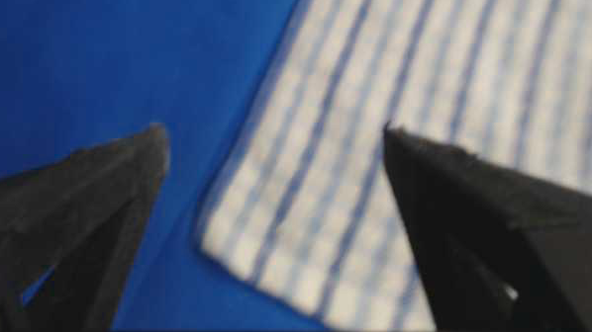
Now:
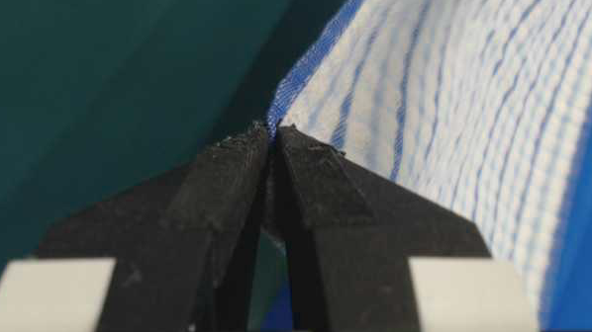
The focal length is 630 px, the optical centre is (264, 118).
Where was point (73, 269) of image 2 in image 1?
moved
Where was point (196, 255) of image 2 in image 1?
on the gripper
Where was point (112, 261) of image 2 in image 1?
on the gripper
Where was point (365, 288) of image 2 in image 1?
on the gripper
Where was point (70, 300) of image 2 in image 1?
moved
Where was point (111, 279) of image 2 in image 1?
on the gripper
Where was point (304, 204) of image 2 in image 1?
on the gripper
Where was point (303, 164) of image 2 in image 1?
on the gripper
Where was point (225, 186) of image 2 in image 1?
on the gripper
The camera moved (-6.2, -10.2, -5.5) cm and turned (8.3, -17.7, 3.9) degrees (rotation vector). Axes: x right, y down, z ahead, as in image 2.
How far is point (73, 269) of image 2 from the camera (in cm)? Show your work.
Match in image 1: it moved, so can't triangulate
Estimated depth ~ 8.0 cm
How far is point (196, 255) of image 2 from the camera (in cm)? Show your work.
Match in image 1: it moves with the camera, so can't triangulate
Estimated depth ~ 8.6 cm
